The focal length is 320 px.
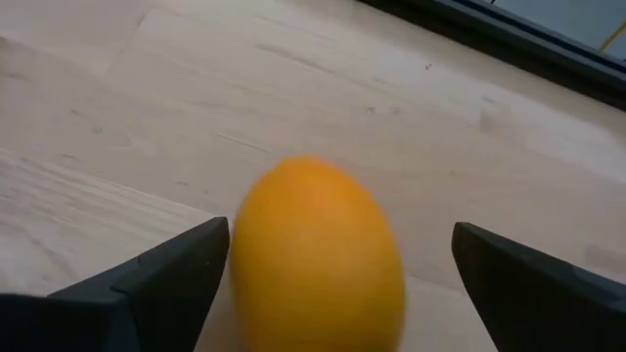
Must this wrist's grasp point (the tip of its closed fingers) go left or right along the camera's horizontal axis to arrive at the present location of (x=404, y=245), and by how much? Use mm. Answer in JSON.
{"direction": "right", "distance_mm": 32}

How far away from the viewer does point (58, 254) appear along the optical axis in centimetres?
12.0

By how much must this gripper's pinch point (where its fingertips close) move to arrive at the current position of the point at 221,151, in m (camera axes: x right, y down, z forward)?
(-0.054, -0.031, 0.040)

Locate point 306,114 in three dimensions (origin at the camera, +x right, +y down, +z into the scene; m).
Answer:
(-0.004, -0.033, 0.166)

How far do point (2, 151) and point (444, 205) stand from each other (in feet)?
0.656

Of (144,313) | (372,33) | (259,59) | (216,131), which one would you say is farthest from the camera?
(372,33)

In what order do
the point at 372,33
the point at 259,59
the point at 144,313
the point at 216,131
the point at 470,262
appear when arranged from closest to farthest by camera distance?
1. the point at 144,313
2. the point at 470,262
3. the point at 216,131
4. the point at 259,59
5. the point at 372,33

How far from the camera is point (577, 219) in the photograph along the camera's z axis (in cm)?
18.1

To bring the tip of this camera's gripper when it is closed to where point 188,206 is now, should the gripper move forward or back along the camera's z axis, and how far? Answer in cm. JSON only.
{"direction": "forward", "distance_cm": 2.7}

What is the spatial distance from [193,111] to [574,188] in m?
0.222

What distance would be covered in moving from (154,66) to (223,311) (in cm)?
12.1

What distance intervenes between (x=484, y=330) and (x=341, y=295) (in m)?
0.092

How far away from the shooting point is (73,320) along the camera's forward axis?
4.6 cm

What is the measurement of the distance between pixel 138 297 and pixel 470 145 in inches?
7.07

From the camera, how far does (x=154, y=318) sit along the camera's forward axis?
2.57 inches

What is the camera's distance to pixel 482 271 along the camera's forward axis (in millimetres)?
90

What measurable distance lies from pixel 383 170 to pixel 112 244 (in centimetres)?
12.6

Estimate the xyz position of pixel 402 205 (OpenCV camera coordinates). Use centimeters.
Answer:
(4.4, 1.4, 15.9)

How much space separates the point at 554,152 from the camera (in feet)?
0.642

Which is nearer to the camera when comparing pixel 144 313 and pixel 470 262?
pixel 144 313

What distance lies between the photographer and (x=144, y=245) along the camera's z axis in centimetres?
12.7

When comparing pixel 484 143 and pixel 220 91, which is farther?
pixel 484 143

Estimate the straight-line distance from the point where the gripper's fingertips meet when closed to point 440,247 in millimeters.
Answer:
71

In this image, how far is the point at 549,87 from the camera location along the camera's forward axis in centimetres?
21.6

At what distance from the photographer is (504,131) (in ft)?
0.632

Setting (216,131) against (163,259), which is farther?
(216,131)

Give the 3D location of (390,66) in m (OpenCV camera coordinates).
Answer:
(0.046, -0.067, 0.191)
